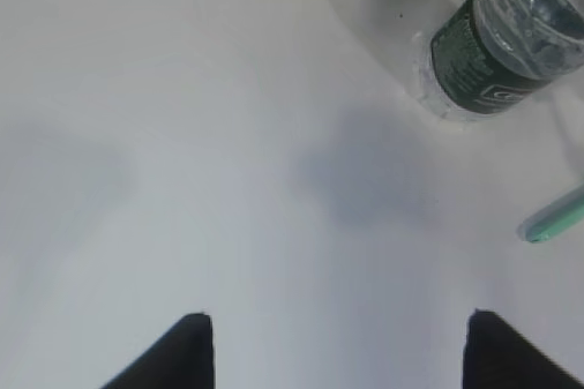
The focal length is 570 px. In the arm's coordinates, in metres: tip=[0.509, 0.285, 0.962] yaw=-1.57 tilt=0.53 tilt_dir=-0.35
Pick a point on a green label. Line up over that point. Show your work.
Green label: pixel (471, 75)
Going straight down, the gripper lands at: (266, 307)
Error right in the picture ≈ 0.092 m
Error up in the picture ≈ 0.114 m
Picture right, in the arm's axes = (cos(yaw), sin(yaw)) = (cos(-1.57), sin(-1.57)) = (0.001, -1.000)
Picture up, in the arm's axes = (-sin(yaw), cos(yaw)) = (1.000, 0.001)
Move = error right · picture right + error up · picture up = 0.092 · (0.001, -1.000) + 0.114 · (1.000, 0.001) = (0.114, -0.092) m
Goal = tip + move = (0.509, 0.285) + (0.114, -0.092) = (0.623, 0.193) m
Length of the move = √(0.114² + (-0.092)²) = 0.146 m
Lined up before moving (within 0.02 m)? 0.146 ≥ 0.02, so no
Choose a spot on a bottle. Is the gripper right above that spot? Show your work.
Bottle: pixel (551, 6)
Going straight down, the gripper lands at: (266, 307)
Error right in the picture ≈ 0.098 m
Error up in the picture ≈ 0.121 m
Picture right, in the arm's axes = (cos(yaw), sin(yaw)) = (cos(-1.57), sin(-1.57)) = (0.001, -1.000)
Picture up, in the arm's axes = (-sin(yaw), cos(yaw)) = (1.000, 0.001)
Move = error right · picture right + error up · picture up = 0.098 · (0.001, -1.000) + 0.121 · (1.000, 0.001) = (0.121, -0.098) m
Goal = tip + move = (0.509, 0.285) + (0.121, -0.098) = (0.630, 0.187) m
Length of the move = √(0.121² + (-0.098)²) = 0.156 m
Lined up (within 0.02 m)? 0.156 ≥ 0.02, so no
